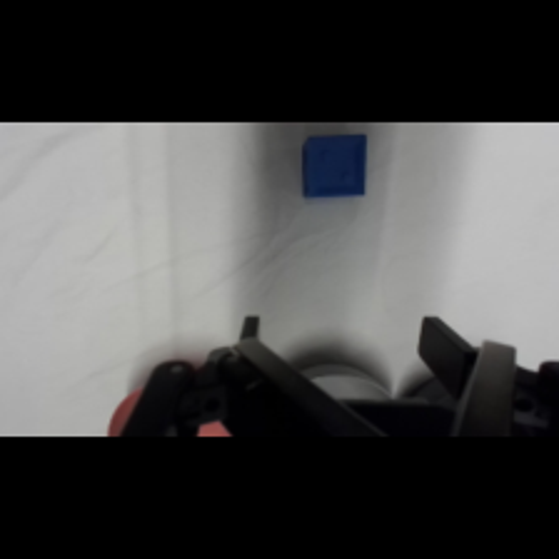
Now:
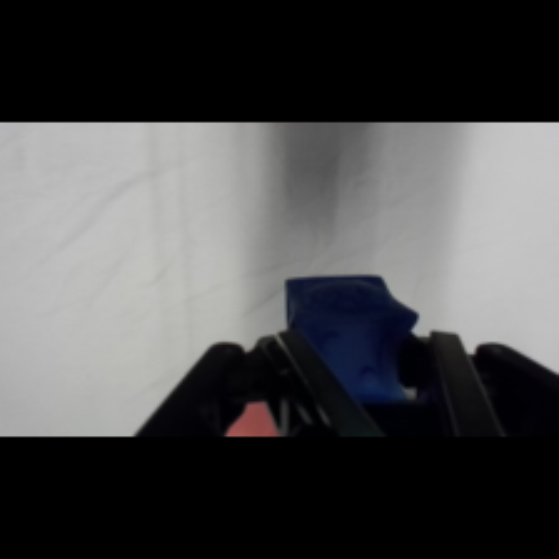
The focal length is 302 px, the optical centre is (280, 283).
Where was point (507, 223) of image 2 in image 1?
[488, 201]
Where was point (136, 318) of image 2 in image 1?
[72, 297]
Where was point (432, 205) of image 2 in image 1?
[409, 178]
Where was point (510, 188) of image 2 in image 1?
[493, 162]
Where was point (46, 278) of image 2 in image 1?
out of view
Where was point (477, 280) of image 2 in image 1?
[455, 264]
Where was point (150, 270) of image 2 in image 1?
[88, 243]
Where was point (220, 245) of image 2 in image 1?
[170, 216]
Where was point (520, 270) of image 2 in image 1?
[500, 254]
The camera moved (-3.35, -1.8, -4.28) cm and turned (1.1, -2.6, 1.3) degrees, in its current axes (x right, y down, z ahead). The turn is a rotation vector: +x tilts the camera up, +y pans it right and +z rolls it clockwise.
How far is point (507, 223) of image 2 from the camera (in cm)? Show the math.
In image 1: (488, 201)
Lens distortion: small
Without the rotation = (488, 201) rotated by (-1.1, 2.6, -1.3) degrees = (506, 200)
Parallax in y = 200 − 223 = -23 px
Pixels from centre = 200 − 283 = -83 px
Depth = (focal length × move down − pixels from centre × move ahead) / parallax = (302 × (-1.8) − (-83) × (-4.28)) / (-23) = (-543.6 − 355.24) / (-23) = -898.84 / (-23) = 39.1 cm
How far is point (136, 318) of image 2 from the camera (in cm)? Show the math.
In image 1: (72, 297)
Lens distortion: small
Without the rotation = (72, 297) rotated by (-1.1, 2.6, -1.3) degrees = (92, 307)
Parallax in x = 92 − 136 = -44 px
Pixels from centre = 92 − 280 = -188 px
Depth = (focal length × move right − pixels from centre × move ahead) / parallax = (302 × (-3.35) − (-188) × (-4.28)) / (-44) = (-1011.7 − 804.64) / (-44) = -1816.34 / (-44) = 41.3 cm
